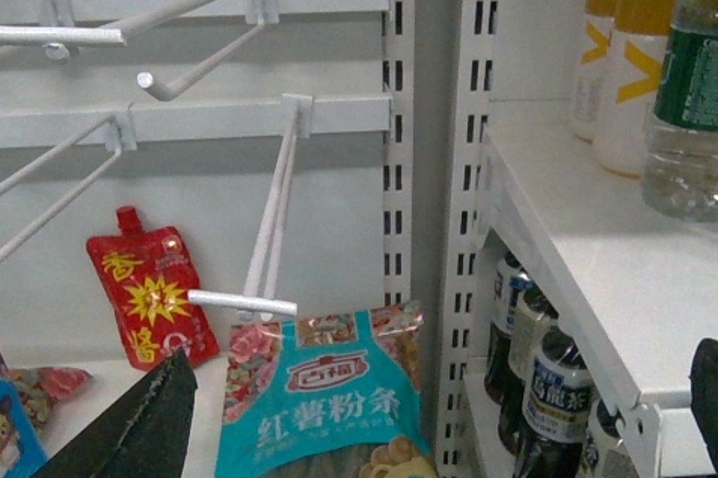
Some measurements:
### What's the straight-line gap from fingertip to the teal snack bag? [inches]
15.0

